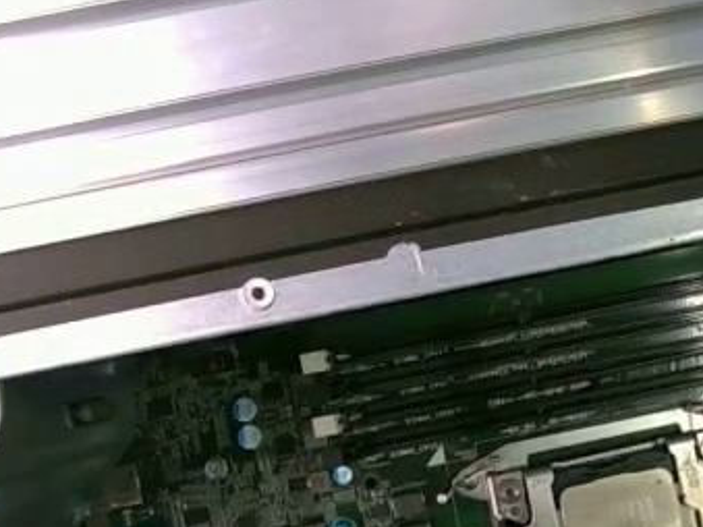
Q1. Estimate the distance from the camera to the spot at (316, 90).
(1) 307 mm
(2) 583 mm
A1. 1

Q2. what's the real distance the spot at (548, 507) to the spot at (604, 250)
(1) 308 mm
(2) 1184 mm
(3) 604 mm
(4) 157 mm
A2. 4

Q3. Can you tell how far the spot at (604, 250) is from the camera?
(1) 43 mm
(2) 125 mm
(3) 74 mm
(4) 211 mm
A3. 2

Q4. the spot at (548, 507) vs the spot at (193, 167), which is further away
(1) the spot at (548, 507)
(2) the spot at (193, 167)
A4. 2

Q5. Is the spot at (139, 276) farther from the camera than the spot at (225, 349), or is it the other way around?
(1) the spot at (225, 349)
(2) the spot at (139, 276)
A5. 1

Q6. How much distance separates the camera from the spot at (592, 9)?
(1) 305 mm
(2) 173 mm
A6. 1

